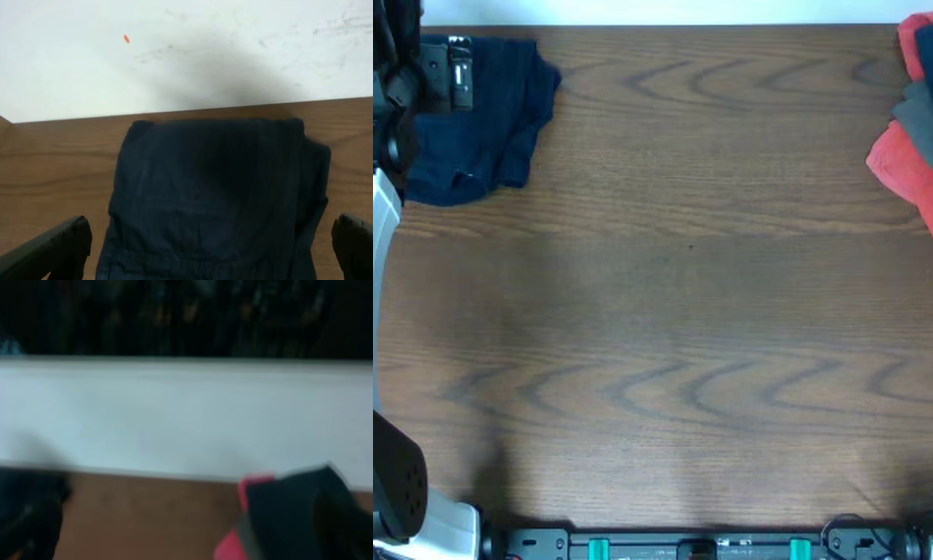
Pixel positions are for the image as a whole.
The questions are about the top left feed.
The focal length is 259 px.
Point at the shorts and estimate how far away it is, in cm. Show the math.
Position in the image: (218, 201)
Endpoints: (110, 199), (327, 199)
Span in the image = 327 - 110 = 217 px
Real span ~ 29.2 cm
Distance = focal length * real span / span in the image = 259 * 29.2 / 217 = 34.9 cm
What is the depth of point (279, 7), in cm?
29.3
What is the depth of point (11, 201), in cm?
44.7
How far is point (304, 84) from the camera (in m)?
0.406
